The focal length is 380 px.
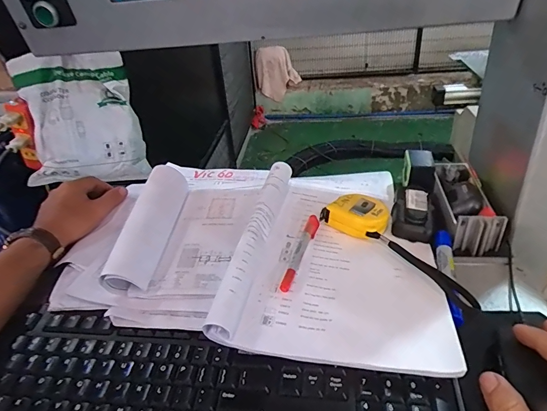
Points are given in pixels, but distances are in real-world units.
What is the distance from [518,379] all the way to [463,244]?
0.563ft

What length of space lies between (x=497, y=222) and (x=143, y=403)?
15.92 inches

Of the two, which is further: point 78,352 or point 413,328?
point 78,352

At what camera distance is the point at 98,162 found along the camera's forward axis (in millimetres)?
805

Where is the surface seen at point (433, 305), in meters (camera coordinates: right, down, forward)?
(0.151, 0.094, 0.353)

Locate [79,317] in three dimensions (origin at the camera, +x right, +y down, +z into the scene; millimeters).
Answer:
(-206, 119, 400)

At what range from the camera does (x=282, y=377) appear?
0.318m

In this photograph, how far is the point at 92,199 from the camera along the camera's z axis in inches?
22.08

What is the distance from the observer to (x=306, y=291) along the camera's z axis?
1.252 feet

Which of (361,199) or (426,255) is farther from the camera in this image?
(361,199)

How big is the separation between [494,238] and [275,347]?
0.288 m

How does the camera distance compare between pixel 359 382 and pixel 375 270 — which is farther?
pixel 375 270

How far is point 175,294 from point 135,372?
0.279ft

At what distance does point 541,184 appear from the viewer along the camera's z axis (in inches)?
16.80

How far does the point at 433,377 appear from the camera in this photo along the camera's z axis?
0.300m

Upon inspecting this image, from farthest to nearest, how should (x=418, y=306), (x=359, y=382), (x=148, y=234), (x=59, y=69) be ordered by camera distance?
(x=59, y=69), (x=148, y=234), (x=418, y=306), (x=359, y=382)

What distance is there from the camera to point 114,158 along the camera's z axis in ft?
2.651

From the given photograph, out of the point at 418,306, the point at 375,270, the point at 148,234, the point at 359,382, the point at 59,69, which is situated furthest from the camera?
the point at 59,69

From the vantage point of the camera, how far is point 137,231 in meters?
0.455

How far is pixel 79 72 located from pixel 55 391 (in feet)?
2.347

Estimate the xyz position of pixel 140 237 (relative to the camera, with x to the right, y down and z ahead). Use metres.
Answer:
(-0.158, 0.038, 0.450)

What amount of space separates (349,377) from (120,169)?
686 millimetres

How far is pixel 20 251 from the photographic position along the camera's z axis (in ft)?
1.433
